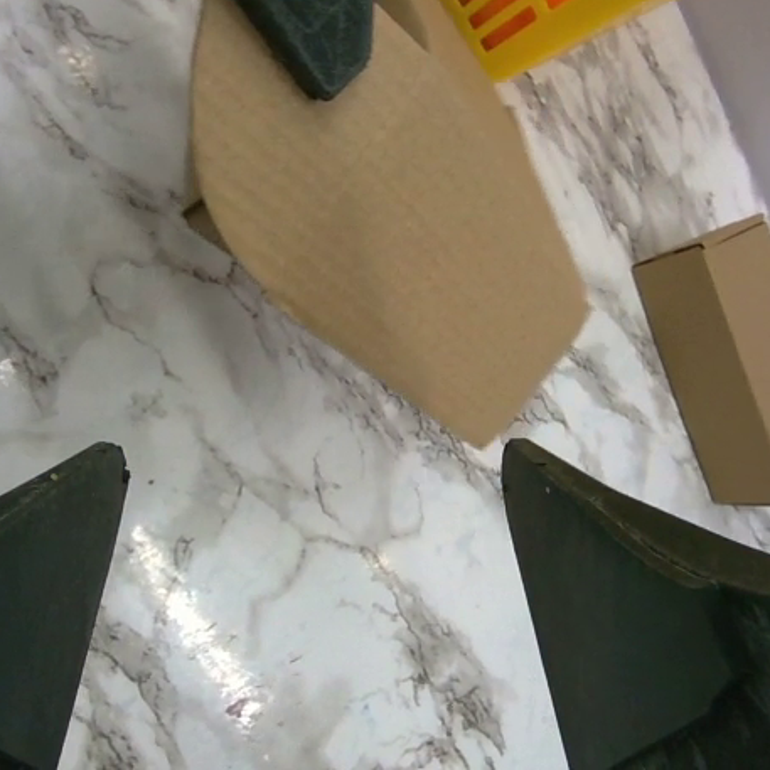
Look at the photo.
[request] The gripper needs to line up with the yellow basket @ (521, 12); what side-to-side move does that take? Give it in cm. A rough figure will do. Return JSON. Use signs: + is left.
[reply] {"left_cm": -11}
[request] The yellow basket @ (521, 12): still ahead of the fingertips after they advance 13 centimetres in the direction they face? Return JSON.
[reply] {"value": true}
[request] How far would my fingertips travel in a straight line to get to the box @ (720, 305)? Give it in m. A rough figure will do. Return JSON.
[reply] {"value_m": 0.37}
